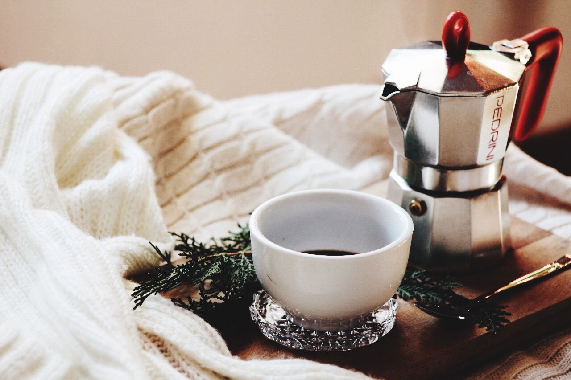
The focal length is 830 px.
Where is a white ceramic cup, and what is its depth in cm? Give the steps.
Location: (329, 275)
Edges: (252, 254), (408, 253)
Span in the image = sqrt((408 - 252)**2 + (254 - 253)**2) = 156 px
Physical span ~ 8.5 cm
Distance = focal length * physical span / span in the image = 830 * 8.5 / 156 = 45.2 cm
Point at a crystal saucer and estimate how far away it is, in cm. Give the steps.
Location: (319, 338)
Edges: (252, 319), (390, 330)
Span in the image = sqrt((390 - 252)**2 + (330 - 319)**2) = 138 px
Physical span ~ 7.8 cm
Distance = focal length * physical span / span in the image = 830 * 7.8 / 138 = 46.9 cm
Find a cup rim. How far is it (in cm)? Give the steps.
Location: (332, 191)
Edges: (250, 219), (412, 225)
Span in the image = sqrt((412 - 250)**2 + (225 - 219)**2) = 162 px
Physical span ~ 9.0 cm
Distance = focal length * physical span / span in the image = 830 * 9.0 / 162 = 46.1 cm
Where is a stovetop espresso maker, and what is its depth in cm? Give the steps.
Location: (462, 137)
Edges: (437, 270), (467, 18)
Span in the image = sqrt((467 - 437)**2 + (270 - 18)**2) = 254 px
Physical span ~ 15.7 cm
Distance = focal length * physical span / span in the image = 830 * 15.7 / 254 = 51.3 cm
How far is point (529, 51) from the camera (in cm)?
51.7
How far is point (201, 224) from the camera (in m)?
0.620
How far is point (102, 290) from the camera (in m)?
0.430
